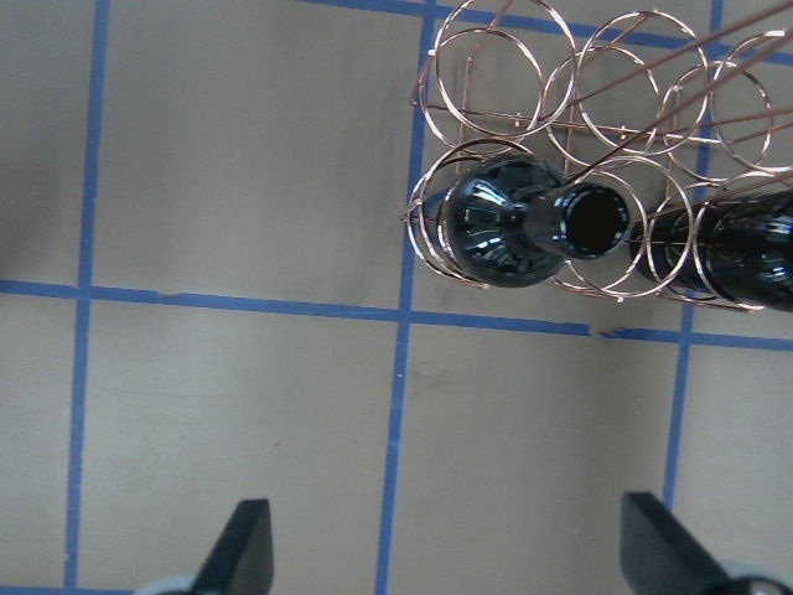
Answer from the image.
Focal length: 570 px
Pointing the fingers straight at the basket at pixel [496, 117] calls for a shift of 6.4 cm right and 17.3 cm up.
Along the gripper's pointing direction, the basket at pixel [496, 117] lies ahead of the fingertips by 31.0 cm.
